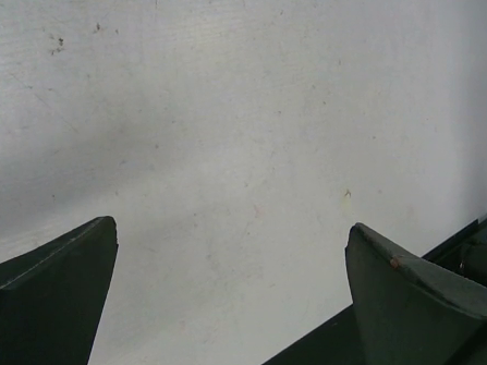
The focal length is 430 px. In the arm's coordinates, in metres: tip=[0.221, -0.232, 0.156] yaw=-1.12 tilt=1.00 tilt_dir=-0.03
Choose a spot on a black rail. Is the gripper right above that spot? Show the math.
Black rail: pixel (333, 362)
Going straight down, the gripper lands at: (105, 200)
Error right in the picture ~ 0.212 m
Error up in the picture ~ -0.161 m
Picture right, in the arm's axes = (cos(yaw), sin(yaw)) = (cos(-1.12), sin(-1.12)) = (0.436, -0.900)
Picture up, in the arm's axes = (-sin(yaw), cos(yaw)) = (0.900, 0.436)
Move = error right * picture right + error up * picture up = 0.212 * (0.436, -0.900) + (-0.161) * (0.900, 0.436) = (-0.052, -0.261) m
New position = tip + move = (0.221, -0.232) + (-0.052, -0.261) = (0.169, -0.493) m
Length of the move = sqrt((-0.052)**2 + (-0.261)**2) = 0.266 m
Lined up (within 0.02 m)? 0.266 >= 0.02, so no
